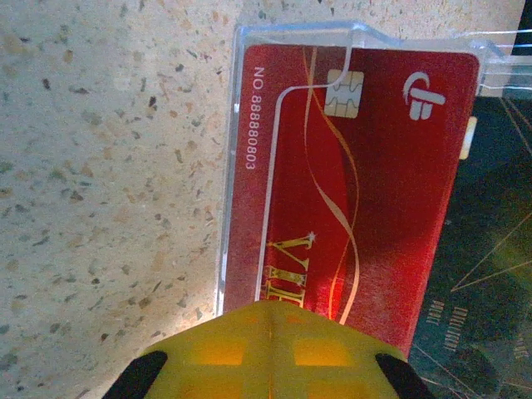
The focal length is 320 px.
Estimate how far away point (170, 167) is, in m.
0.080
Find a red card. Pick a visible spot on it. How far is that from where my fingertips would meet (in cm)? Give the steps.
Where the fingertips would meet: at (270, 317), depth ≈ 9.3 cm
Red card: at (368, 145), depth ≈ 8.1 cm
Forward = object depth − fingertip depth = 8.1 − 9.3 = -1.2 cm
Right of the fingertips ≈ 2.4 cm
Down from the fingertips ≈ -4.8 cm
Distance = √(forward² + right² + down²) = √((-1.2)² + 2.4² + (-4.8)²) = 5.5 cm
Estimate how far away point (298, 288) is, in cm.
9.6
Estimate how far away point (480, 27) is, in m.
0.274
